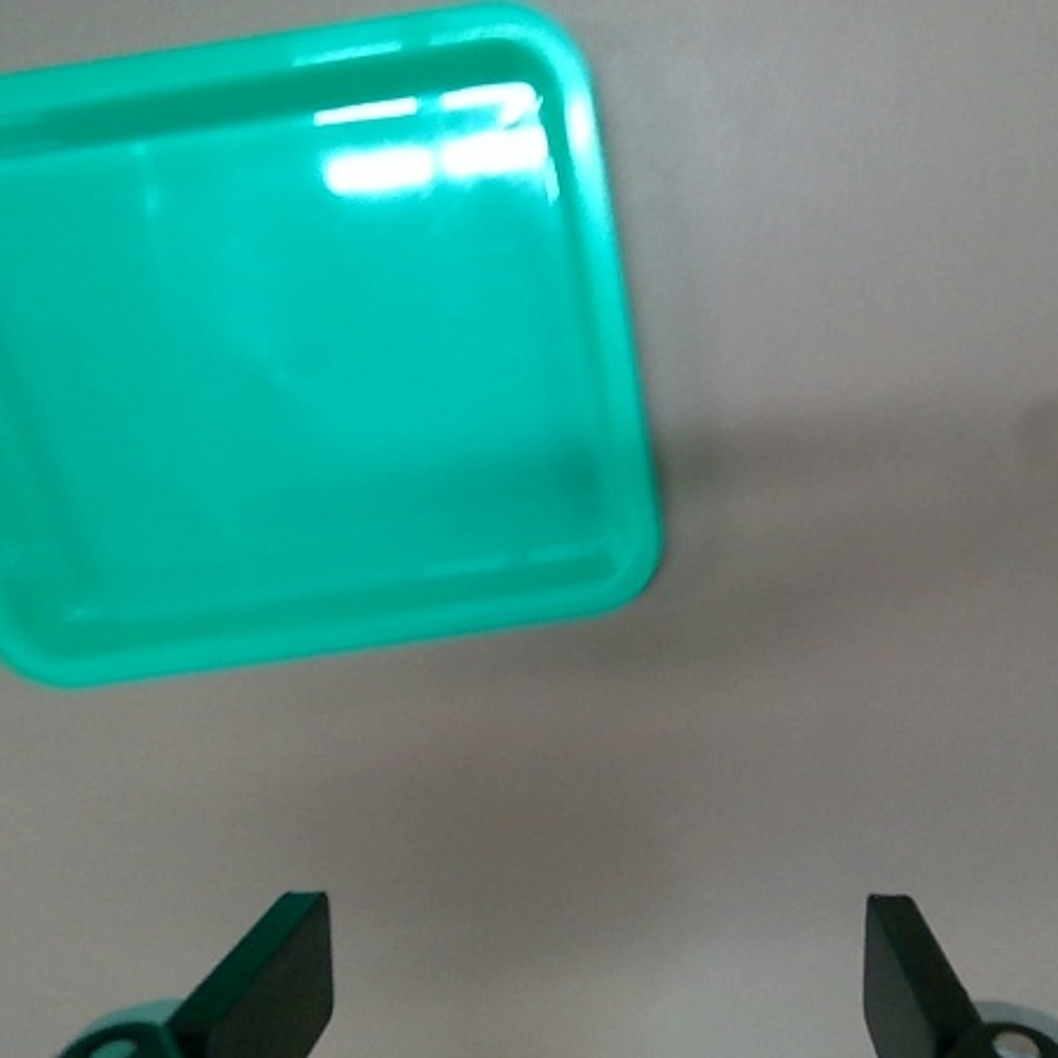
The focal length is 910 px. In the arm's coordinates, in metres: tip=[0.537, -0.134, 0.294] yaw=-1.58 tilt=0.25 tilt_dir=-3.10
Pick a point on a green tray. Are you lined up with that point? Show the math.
Green tray: pixel (268, 349)
Spot straight below the gripper: (625, 502)
Offset right in the picture ≈ -0.166 m
Offset up in the picture ≈ 0.073 m
Picture right, in the arm's axes = (cos(yaw), sin(yaw)) = (cos(-1.58), sin(-1.58)) = (-0.009, -1.000)
Picture up, in the arm's axes = (-sin(yaw), cos(yaw)) = (1.000, -0.009)
Move = offset right × picture right + offset up × picture up = -0.166 × (-0.009, -1.000) + 0.073 × (1.000, -0.009) = (0.074, 0.165) m
Goal = tip + move = (0.537, -0.134) + (0.074, 0.165) = (0.611, 0.031) m
Length of the move = √(0.074² + 0.165²) = 0.181 m
Lined up (within 0.02 m)? 0.181 ≥ 0.02, so no
